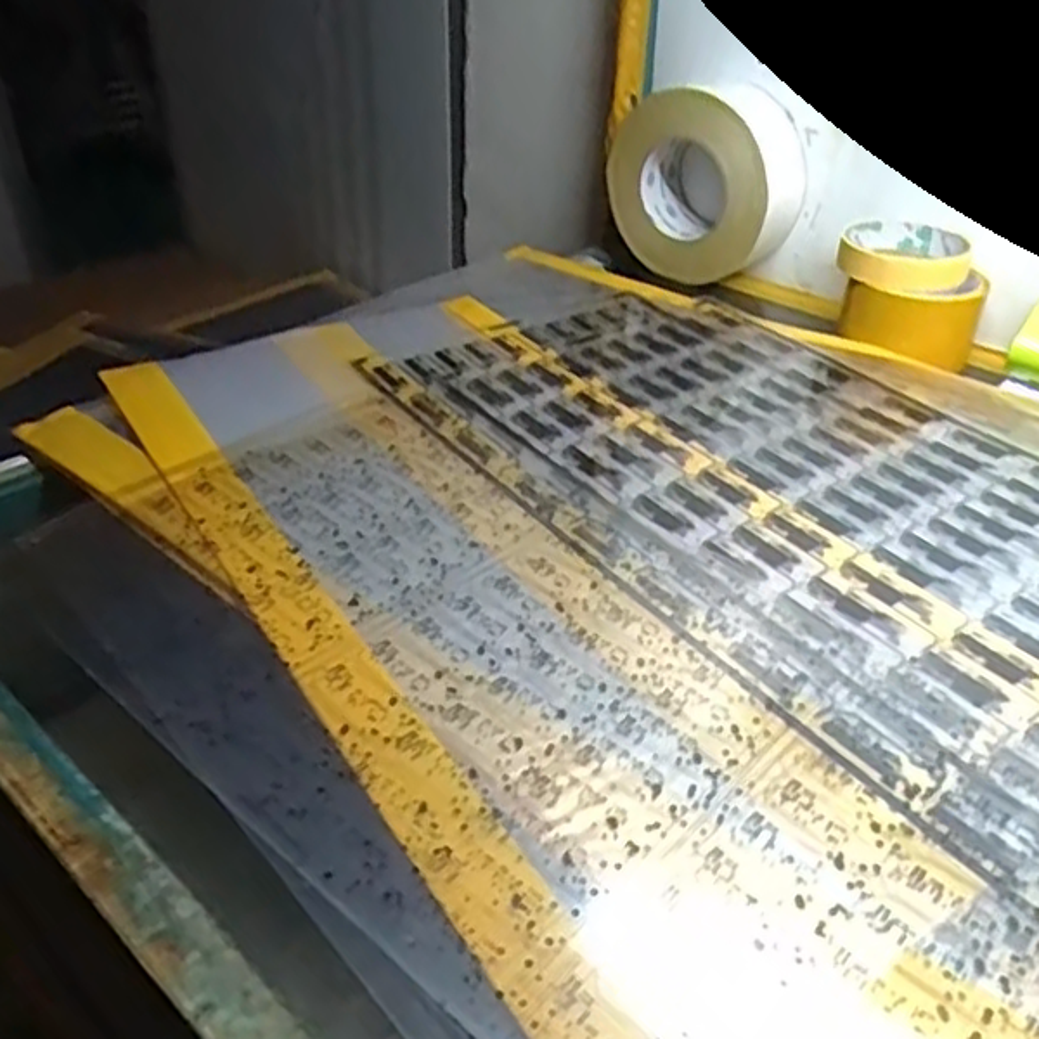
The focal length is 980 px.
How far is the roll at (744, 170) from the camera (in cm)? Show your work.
Endpoints: (696, 85), (696, 286)
Physical size ≈ 15.6 cm
Size in pixels = 286 − 85 = 201 px
Distance from the camera = focal length × physical size ÷ size in pixels = 980 × 15.6 ÷ 201 = 76.1 cm
